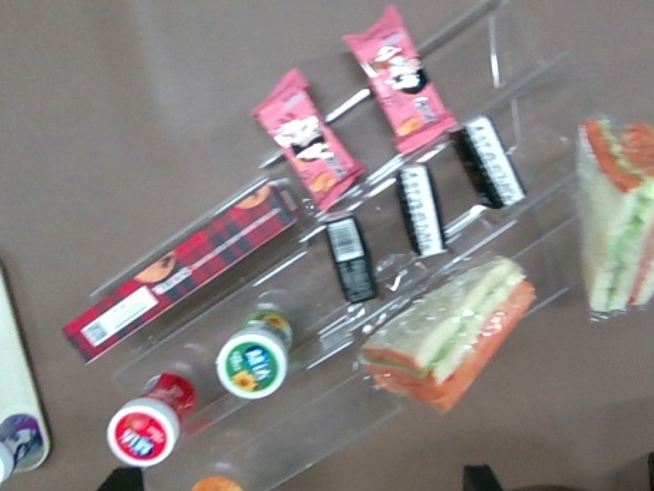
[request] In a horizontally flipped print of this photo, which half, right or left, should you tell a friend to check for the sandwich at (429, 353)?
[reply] left
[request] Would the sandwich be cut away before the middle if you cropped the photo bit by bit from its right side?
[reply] yes
